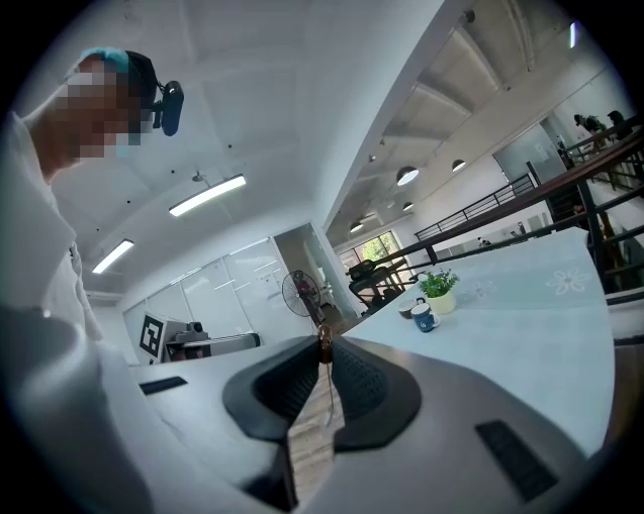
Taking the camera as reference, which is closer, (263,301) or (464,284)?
(464,284)

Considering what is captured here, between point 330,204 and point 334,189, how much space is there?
383 mm

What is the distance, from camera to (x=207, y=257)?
283.1 centimetres

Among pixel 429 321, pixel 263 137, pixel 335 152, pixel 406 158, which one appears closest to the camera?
pixel 429 321

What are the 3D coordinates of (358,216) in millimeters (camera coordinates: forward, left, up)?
(5996, -1474, 1644)

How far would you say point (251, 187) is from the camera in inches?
125.40

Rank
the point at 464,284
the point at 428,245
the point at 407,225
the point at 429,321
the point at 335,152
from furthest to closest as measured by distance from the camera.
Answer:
the point at 407,225 > the point at 335,152 > the point at 428,245 > the point at 464,284 > the point at 429,321

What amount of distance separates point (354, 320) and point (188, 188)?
4.649 metres

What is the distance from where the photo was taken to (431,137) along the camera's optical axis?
3.543 metres

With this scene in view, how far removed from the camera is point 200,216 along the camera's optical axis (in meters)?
2.949

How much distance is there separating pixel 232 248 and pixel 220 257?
0.961 feet

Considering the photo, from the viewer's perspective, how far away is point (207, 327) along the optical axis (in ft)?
8.224

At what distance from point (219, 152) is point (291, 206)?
5.953 feet

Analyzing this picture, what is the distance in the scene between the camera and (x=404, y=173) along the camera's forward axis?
2.639m

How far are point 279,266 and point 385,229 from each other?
5.044 m

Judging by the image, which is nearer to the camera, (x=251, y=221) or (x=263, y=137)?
(x=263, y=137)

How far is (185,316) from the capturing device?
2441 millimetres

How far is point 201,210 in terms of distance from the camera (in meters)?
2.953

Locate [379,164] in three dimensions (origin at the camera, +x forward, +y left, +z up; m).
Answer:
(4.195, -1.795, 2.921)

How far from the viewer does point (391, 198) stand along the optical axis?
6.072 metres

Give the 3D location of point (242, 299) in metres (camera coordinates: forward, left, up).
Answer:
(2.771, 1.579, -0.837)

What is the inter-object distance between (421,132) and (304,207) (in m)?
4.187

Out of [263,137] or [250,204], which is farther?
[250,204]
